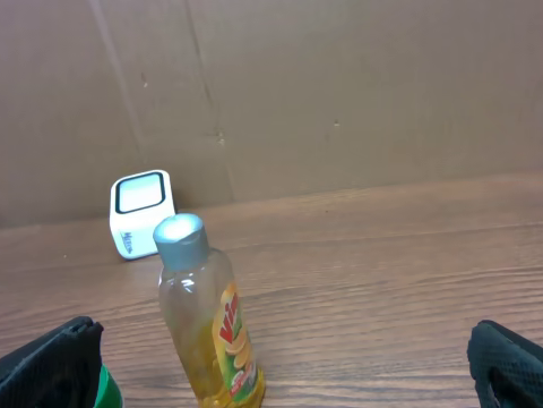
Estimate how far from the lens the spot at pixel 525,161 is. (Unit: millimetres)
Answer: It's roughly 571 millimetres from the lens.
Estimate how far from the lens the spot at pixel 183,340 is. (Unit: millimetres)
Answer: It's roughly 245 millimetres from the lens.
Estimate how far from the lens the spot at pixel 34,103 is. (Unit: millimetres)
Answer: It's roughly 643 millimetres from the lens.
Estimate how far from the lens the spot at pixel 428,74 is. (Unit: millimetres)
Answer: It's roughly 534 millimetres from the lens.
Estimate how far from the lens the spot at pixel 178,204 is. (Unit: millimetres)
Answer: It's roughly 693 millimetres from the lens.
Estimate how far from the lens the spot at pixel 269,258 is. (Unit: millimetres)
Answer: It's roughly 478 millimetres from the lens.
